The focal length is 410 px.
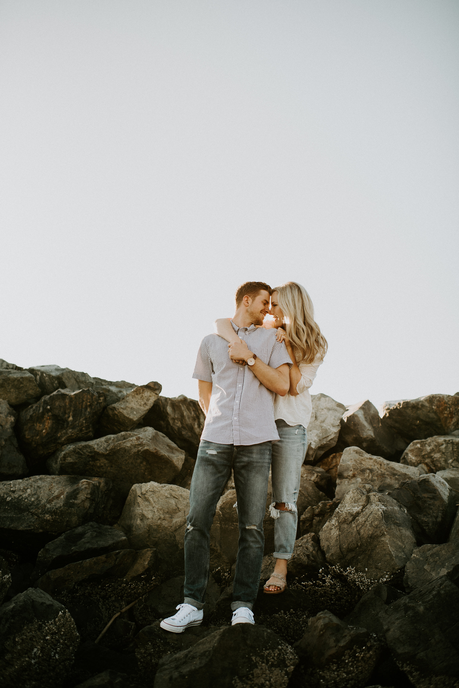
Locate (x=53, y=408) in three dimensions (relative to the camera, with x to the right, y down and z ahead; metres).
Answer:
(-3.04, 1.11, 7.05)

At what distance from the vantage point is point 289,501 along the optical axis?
4.28 metres

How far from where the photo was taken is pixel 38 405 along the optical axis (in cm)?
711

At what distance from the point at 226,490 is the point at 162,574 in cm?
170

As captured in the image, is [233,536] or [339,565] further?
[233,536]

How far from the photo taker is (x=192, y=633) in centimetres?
359

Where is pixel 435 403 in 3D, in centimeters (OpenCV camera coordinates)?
(400, 116, 790)

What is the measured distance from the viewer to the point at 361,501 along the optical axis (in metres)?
5.20

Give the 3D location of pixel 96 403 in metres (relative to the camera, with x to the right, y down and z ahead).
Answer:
(-2.42, 1.08, 7.38)

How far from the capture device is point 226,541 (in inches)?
219

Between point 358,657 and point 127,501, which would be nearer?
point 358,657

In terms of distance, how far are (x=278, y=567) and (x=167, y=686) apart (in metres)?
1.74

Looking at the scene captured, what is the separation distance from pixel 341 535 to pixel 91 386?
5.62m

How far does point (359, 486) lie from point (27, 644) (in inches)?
163

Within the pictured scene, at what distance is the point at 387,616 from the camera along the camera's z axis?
11.5 ft

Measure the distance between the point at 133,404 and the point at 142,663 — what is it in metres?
4.60

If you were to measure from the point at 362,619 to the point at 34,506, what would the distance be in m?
4.37

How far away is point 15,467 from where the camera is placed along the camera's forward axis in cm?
654

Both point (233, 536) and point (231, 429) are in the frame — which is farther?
point (233, 536)

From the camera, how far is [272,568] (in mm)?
4727

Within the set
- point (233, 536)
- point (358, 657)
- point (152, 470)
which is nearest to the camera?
point (358, 657)

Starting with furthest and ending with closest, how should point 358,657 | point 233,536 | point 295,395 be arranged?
point 233,536 > point 295,395 > point 358,657

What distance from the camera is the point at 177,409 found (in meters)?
7.88
